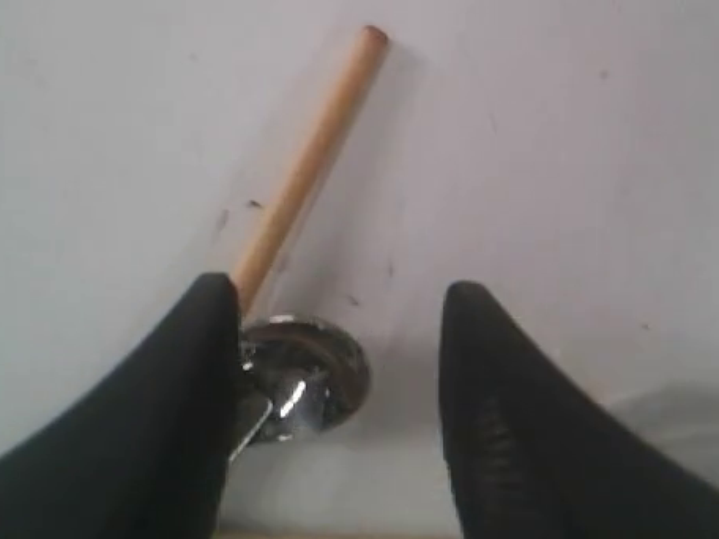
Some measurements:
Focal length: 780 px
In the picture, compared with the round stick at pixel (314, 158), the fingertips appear lower.
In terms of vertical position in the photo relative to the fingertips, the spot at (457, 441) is further down.
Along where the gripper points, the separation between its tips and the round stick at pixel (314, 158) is 0.06 m.
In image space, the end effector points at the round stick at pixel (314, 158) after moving up.
